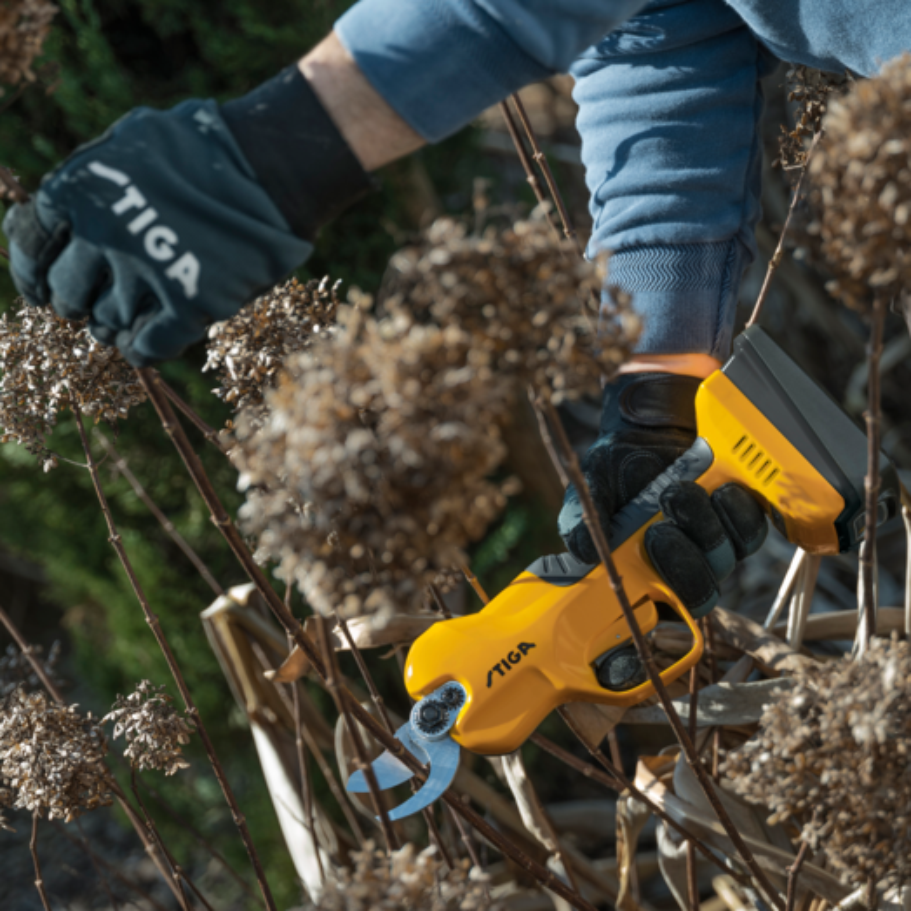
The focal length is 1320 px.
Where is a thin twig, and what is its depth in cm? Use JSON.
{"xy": [316, 657], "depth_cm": 57.9}
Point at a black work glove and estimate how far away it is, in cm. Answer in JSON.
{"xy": [683, 504], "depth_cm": 66.6}
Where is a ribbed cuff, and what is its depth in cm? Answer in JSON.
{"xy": [683, 295], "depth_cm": 73.9}
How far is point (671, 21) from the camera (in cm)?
71.4
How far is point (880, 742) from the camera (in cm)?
48.3
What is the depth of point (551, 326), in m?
0.459
